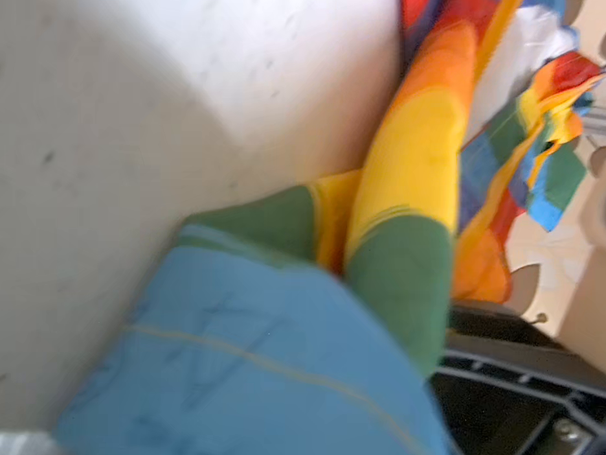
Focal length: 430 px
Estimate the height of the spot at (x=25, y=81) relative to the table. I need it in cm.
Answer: 0.0
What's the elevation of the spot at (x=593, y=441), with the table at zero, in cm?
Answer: 11.1
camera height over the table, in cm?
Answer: 6.7
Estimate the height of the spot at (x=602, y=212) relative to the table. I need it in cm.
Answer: 8.8
